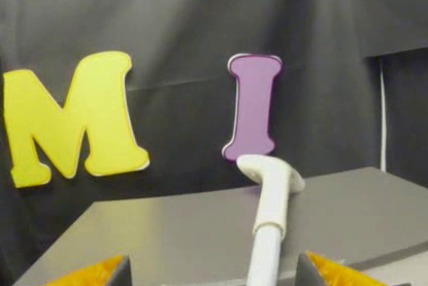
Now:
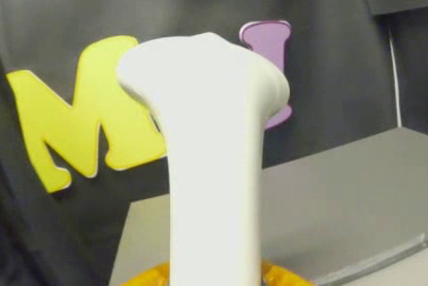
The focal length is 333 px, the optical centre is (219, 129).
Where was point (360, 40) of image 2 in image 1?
[351, 83]
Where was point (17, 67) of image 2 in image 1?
[21, 66]
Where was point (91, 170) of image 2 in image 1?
[70, 172]
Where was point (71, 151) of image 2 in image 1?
[55, 150]
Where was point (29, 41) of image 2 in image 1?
[36, 45]
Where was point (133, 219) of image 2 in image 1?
[89, 216]
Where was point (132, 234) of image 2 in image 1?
[82, 229]
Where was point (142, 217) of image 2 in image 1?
[101, 216]
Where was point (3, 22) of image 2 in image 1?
[17, 24]
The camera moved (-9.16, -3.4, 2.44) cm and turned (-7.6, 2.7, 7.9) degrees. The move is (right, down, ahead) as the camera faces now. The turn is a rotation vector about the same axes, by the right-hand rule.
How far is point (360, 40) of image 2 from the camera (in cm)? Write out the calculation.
Same point in image 1: (351, 83)
Lens distortion: too large to triangulate
Depth by eye ~ 78.1 cm
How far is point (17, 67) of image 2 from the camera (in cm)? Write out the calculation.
Same point in image 1: (21, 66)
Lens distortion: too large to triangulate
Depth by eye ~ 58.2 cm
